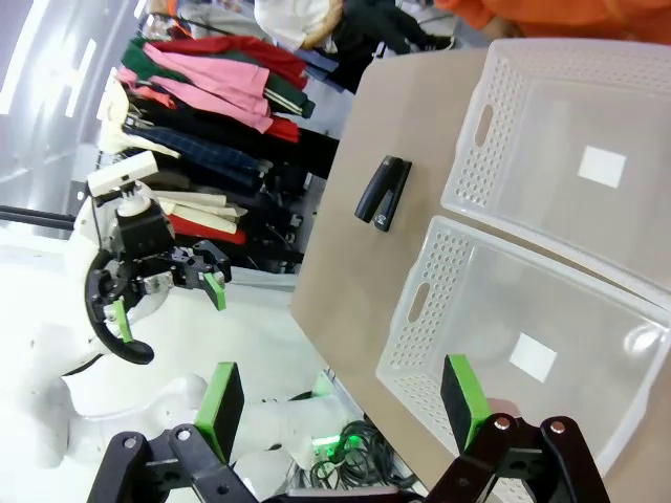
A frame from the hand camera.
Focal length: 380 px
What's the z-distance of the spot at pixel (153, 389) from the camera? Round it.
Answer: That's 165 cm.
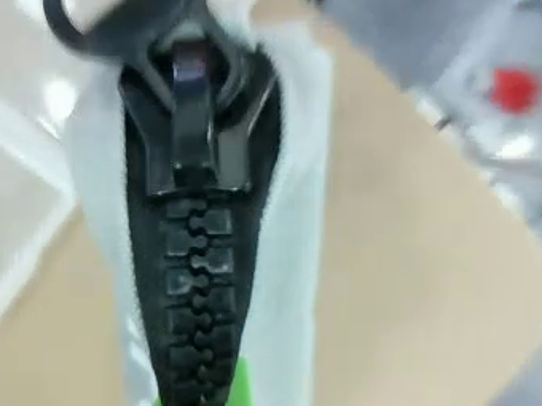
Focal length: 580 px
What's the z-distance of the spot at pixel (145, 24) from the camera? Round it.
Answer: That's 11 cm.
